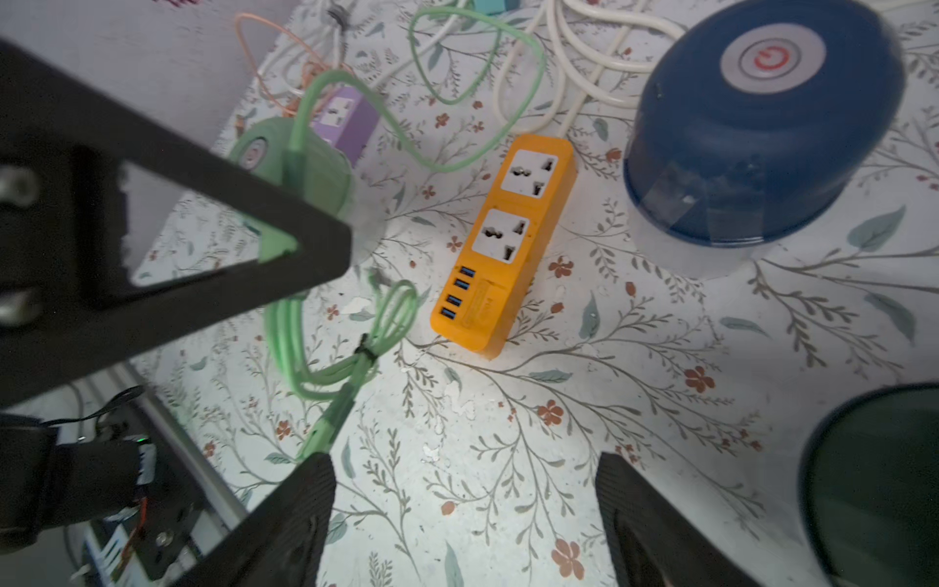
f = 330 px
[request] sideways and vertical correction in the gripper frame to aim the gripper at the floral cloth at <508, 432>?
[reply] 0.028 m right and 0.094 m down
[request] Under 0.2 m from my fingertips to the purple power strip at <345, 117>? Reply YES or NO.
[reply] NO
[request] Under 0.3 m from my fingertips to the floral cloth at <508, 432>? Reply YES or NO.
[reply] YES
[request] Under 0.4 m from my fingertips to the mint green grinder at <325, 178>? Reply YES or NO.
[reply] YES
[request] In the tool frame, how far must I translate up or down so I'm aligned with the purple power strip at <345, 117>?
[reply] 0.083 m up
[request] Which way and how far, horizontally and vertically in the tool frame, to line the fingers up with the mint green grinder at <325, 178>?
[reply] 0.108 m left and 0.046 m up
